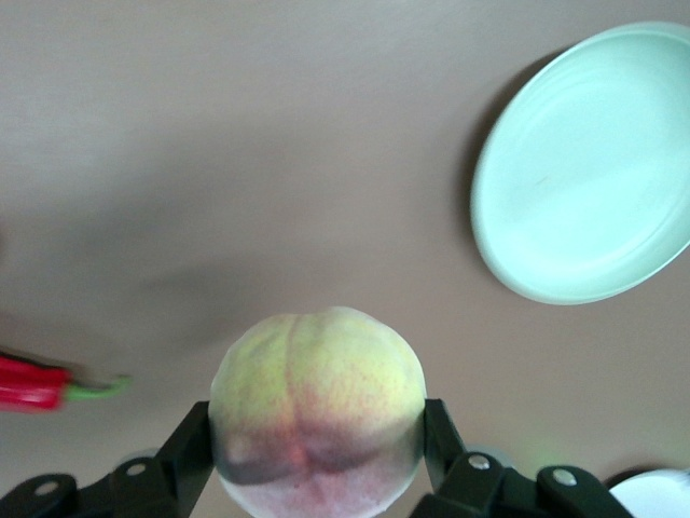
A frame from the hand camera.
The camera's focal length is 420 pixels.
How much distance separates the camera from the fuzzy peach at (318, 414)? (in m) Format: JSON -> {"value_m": 0.14}
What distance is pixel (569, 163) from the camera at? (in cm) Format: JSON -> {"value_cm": 35}
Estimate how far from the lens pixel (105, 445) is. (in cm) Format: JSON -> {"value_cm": 42}
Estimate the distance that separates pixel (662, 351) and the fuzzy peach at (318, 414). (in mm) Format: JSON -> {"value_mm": 481}
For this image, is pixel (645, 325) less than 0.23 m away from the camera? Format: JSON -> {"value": false}
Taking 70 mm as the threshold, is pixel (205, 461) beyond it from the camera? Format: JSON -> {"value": true}
